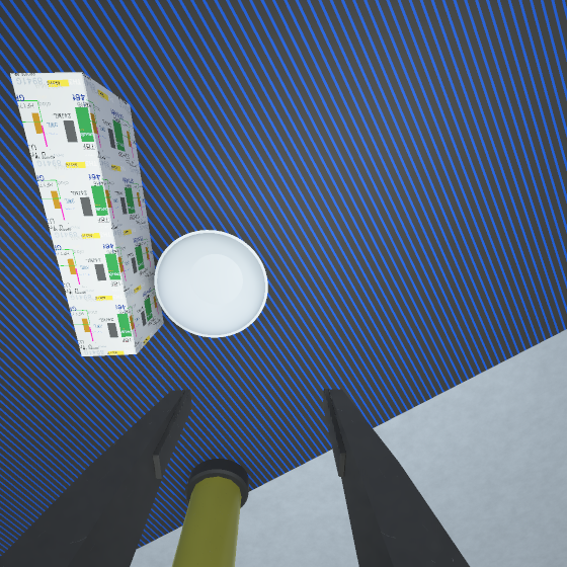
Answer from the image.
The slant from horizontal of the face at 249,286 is 30°.
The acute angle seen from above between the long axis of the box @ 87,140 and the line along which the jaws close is 88°.
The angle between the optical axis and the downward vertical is 16°.
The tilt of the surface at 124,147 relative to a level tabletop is 90°.
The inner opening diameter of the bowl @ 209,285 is 115 mm.
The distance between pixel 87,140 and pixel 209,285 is 171 mm.
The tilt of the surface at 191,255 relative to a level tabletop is 29°.
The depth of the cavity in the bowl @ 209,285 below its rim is 27 mm.
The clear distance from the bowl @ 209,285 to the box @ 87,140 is 9 mm.
